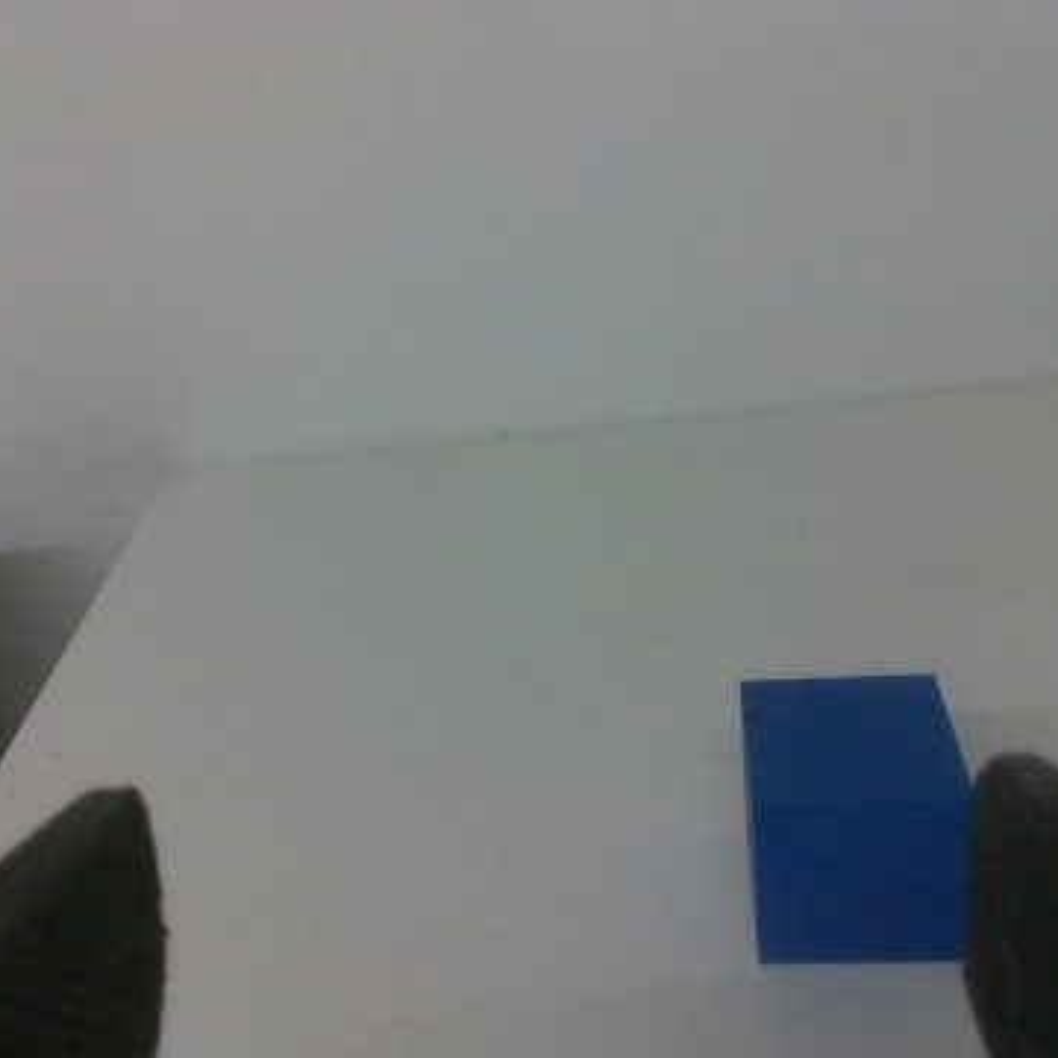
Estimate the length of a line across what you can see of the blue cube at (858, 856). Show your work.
Physical span ≈ 7.0 cm
Endpoints: (852, 676), (863, 961)
Span in the image = sqrt((863 - 852)^2 + (961 - 676)^2) = 285 px
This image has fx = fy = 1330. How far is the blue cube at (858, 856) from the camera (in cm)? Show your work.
Depth = focal length * physical span / span in the image = 1330 * 7.0 / 285 = 32.7 cm
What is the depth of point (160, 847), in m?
0.41
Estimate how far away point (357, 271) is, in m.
0.62
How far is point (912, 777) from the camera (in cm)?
30.8
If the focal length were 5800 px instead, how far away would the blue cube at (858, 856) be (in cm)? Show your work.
Depth = focal length * physical span / span in the image = 5800 * 7.0 / 285 = 142.5 cm
